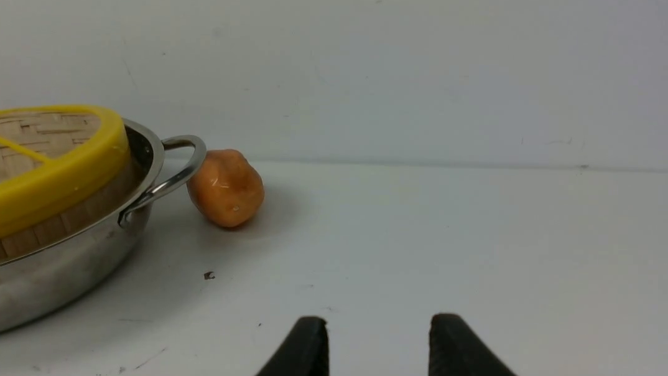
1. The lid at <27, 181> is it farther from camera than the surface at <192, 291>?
No
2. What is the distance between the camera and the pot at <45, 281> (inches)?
That's 14.4 inches.
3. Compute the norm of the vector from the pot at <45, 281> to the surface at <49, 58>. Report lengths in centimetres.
33.5 centimetres or so.
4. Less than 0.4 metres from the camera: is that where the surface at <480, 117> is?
No
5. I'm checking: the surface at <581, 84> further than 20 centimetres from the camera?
Yes
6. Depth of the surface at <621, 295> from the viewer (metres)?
Around 0.386 metres.
